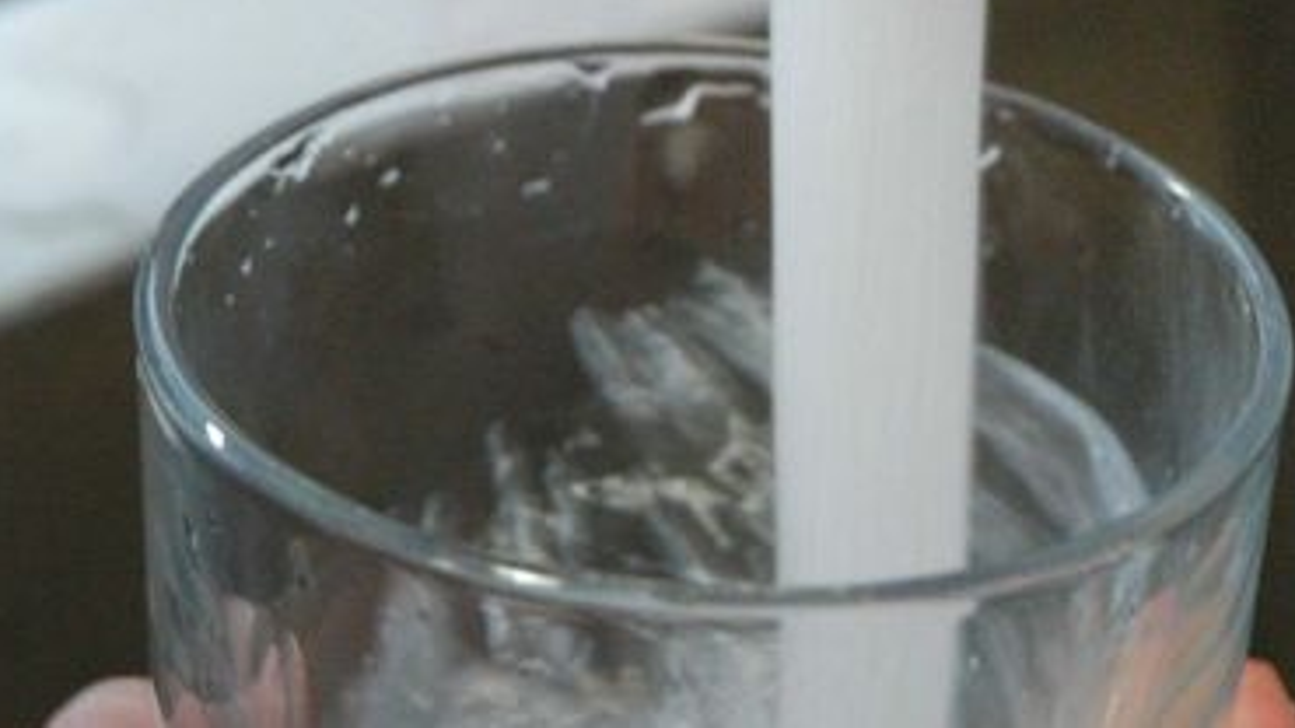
The segment joining point (x=1048, y=26) and the clear glass tumbler near (x=614, y=425) has a length of 16.6 centimeters.
The segment joining point (x=586, y=155) and point (x=1156, y=40) has a length of 18.0 centimeters.
From the lens, the clear glass tumbler is about 44.6 centimeters away.
